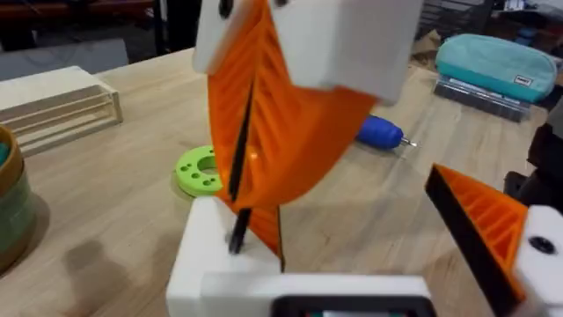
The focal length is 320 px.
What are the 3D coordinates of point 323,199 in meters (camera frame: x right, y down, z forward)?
(0.057, 0.049, 0.414)

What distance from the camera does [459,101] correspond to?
727mm

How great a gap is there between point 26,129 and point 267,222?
0.418 meters

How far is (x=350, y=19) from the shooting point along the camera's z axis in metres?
0.091

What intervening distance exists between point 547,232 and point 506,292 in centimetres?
2.2

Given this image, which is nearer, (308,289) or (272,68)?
(308,289)

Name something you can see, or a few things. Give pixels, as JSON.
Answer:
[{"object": "bucket", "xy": [10, 202]}]

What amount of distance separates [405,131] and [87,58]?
138.3cm

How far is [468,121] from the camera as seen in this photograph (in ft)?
2.163

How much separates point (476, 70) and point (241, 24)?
2.494 ft

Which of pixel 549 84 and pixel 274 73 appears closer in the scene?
pixel 274 73

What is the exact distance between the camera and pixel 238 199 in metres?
0.139

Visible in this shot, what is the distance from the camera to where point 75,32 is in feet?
4.590

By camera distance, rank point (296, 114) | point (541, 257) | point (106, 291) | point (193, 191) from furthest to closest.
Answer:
point (193, 191) → point (106, 291) → point (296, 114) → point (541, 257)

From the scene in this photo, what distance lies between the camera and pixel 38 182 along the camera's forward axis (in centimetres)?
37.0

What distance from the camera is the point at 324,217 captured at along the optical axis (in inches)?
15.32

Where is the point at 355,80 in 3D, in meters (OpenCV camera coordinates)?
(0.024, -0.025, 0.099)

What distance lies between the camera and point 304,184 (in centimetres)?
12.9
